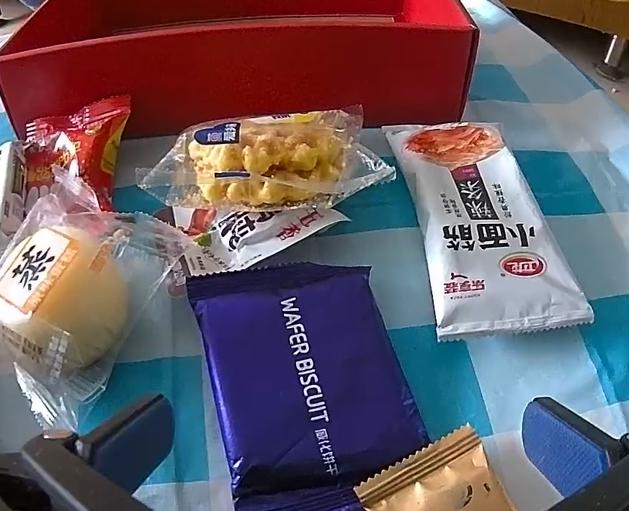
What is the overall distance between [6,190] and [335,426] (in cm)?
19.6

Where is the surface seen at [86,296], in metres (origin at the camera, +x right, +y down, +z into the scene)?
(-0.087, 0.015, 0.191)

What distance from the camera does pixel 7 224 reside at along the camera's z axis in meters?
0.232

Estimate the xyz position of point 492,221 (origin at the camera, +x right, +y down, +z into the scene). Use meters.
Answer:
(0.080, -0.016, 0.232)

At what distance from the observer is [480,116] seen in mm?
323

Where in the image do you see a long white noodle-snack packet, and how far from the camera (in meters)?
(495, 237), 0.227 meters

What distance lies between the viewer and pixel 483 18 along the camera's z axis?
1.385ft

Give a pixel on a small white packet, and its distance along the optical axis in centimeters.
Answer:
(264,229), 23.4 centimeters

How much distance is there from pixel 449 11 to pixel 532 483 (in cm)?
26.2

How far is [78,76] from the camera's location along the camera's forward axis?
27.1 centimetres

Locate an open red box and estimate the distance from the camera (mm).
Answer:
[235, 79], 281 mm

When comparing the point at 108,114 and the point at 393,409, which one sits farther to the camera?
the point at 108,114

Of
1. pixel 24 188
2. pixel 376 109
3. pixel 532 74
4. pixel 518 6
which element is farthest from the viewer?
pixel 518 6

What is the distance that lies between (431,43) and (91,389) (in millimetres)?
235

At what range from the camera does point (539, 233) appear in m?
0.229

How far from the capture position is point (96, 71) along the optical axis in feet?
0.884

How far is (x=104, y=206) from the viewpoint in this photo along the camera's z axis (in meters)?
0.253

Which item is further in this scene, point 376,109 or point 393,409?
point 376,109

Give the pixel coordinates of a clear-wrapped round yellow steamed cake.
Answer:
(62,301)

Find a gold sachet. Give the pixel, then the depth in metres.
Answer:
[436,496], 0.171 metres

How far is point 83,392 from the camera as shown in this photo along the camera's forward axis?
0.198m

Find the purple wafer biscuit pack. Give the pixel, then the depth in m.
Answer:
(303,389), 0.192 m

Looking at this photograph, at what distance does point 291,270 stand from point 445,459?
0.314 ft
